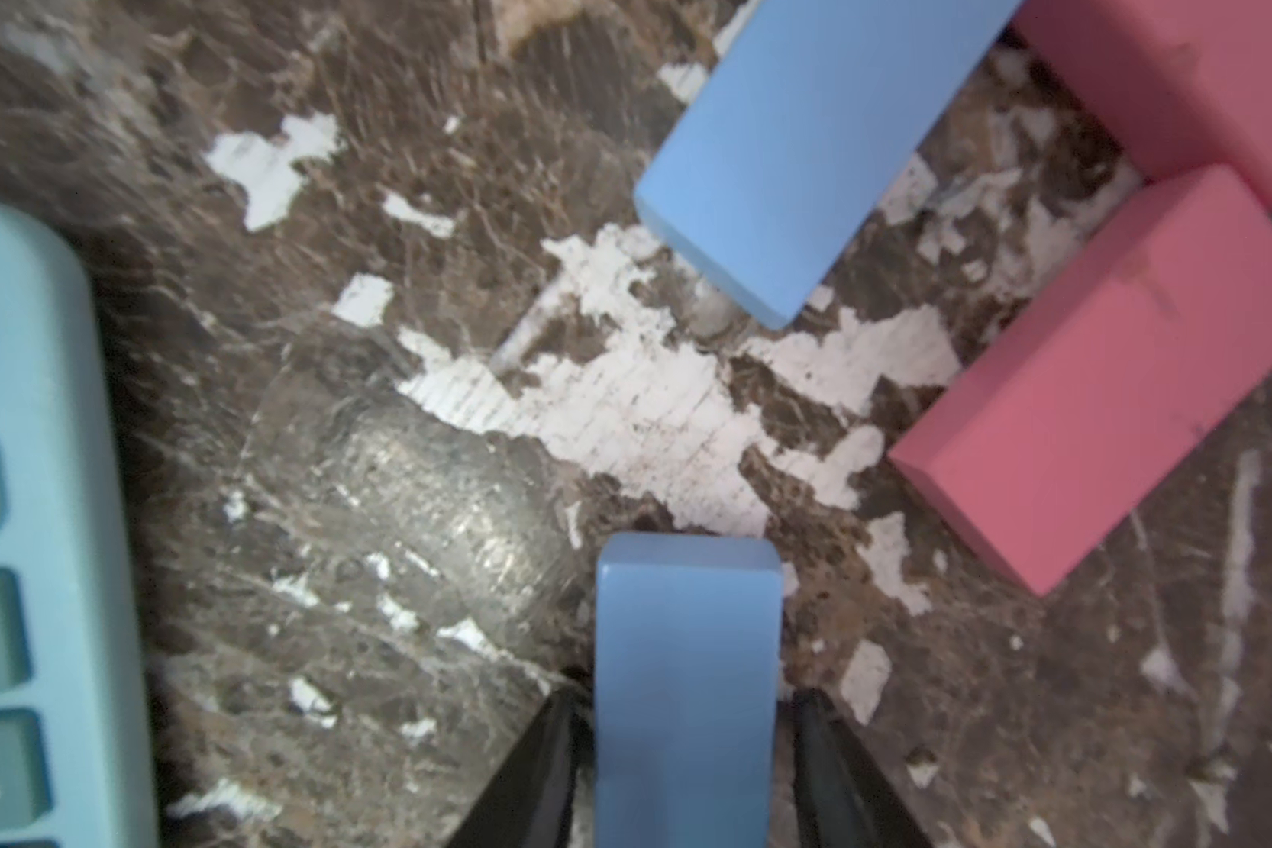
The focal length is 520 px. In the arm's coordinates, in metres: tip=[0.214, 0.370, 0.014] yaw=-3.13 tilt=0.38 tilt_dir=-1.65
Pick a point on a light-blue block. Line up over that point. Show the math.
Light-blue block: at (687, 619)
Spot straight below the gripper: (687, 720)
Error right in the image ~ -0.001 m
Error up in the image ~ 0.025 m
Image right, in the arm's axes = (cos(yaw), sin(yaw)) = (cos(-3.13), sin(-3.13)) = (-1.000, -0.012)
Image up, in the arm's axes = (-sin(yaw), cos(yaw)) = (0.012, -1.000)
Move = error right * image right + error up * image up = -0.001 * (-1.000, -0.012) + 0.025 * (0.012, -1.000) = (0.001, -0.025) m
New position = tip + move = (0.214, 0.370) + (0.001, -0.025) = (0.215, 0.345) m
Distance to move = sqrt(0.001**2 + (-0.025)**2) = 0.025 m
Lined up already (within 0.02 m)? 0.025 >= 0.02, so no
